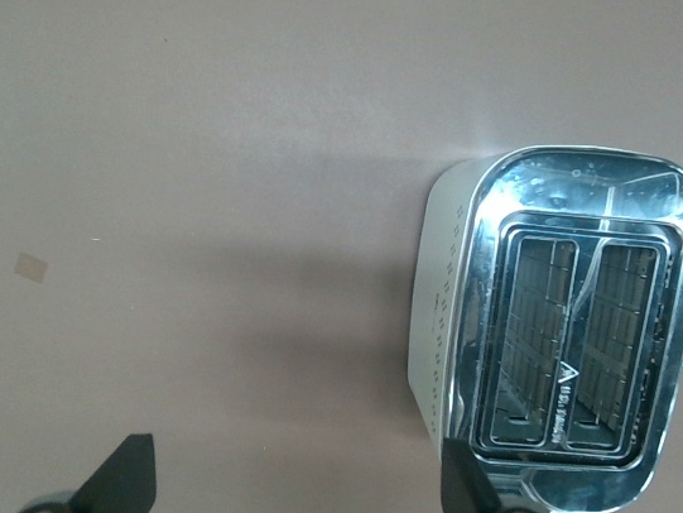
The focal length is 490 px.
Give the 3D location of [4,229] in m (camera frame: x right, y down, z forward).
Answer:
(-0.339, -0.027, 0.483)

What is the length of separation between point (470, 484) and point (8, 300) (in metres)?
0.530

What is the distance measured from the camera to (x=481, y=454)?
1.071 feet

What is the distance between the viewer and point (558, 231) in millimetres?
307

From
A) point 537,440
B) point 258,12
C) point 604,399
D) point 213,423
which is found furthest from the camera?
point 213,423

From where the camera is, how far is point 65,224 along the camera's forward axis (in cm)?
48.3

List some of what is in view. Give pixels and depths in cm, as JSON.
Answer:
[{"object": "toaster", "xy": [572, 345], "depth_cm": 31.7}]

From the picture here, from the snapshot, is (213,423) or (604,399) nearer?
(604,399)

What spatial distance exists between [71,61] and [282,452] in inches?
17.53

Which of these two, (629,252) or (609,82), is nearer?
(629,252)

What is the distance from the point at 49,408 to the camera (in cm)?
50.9

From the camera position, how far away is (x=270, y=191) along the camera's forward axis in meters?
0.481

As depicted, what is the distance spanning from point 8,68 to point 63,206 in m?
0.137

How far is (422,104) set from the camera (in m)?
0.472

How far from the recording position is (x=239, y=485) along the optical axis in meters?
0.524

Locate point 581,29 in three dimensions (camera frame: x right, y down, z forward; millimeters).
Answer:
(226, -213, 466)

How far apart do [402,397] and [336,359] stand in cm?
8.1

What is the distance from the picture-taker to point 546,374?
32.9cm
